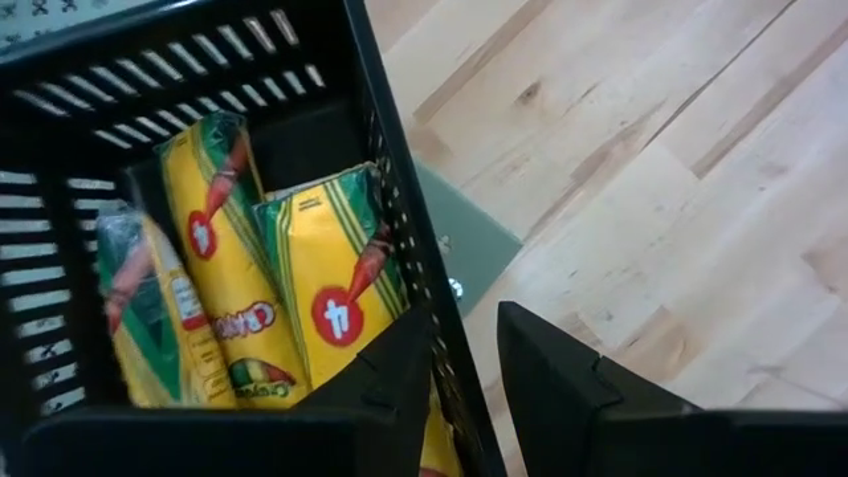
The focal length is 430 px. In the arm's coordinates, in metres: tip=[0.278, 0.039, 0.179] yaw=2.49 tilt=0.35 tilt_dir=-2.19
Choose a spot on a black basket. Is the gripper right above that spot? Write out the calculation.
Black basket: pixel (119, 78)
Spot straight below the gripper: (447, 269)
Gap right in the image ≈ -0.136 m
Gap up in the image ≈ 0.086 m
Image right, in the arm's axes = (cos(yaw), sin(yaw)) = (cos(2.49), sin(2.49)) = (-0.795, 0.606)
Image up, in the arm's axes = (-sin(yaw), cos(yaw)) = (-0.606, -0.795)
Move = gap right × image right + gap up × image up = -0.136 × (-0.795, 0.606) + 0.086 × (-0.606, -0.795) = (0.056, -0.151) m
Goal = tip + move = (0.278, 0.039) + (0.056, -0.151) = (0.334, -0.112) m
Distance to move = √(0.056² + (-0.151)²) = 0.161 m
Lined up (within 0.02 m)? 0.161 ≥ 0.02, so no
